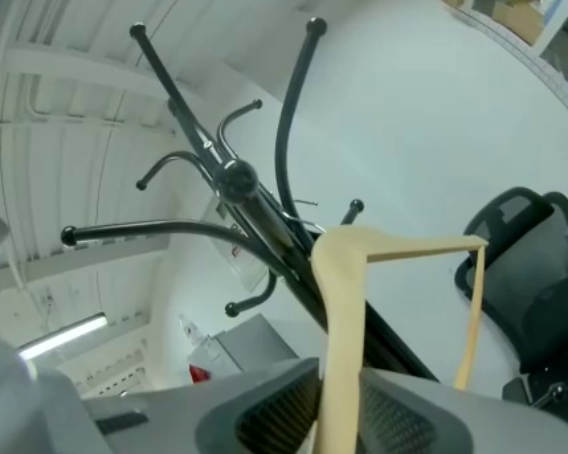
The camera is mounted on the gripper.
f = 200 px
In camera coordinates, point [494, 159] has a depth of 55.1 cm.
The range from the camera to point [393, 136] is 78.7 cm.
In this image, the depth of point [446, 302] is roughly 57.1 cm.
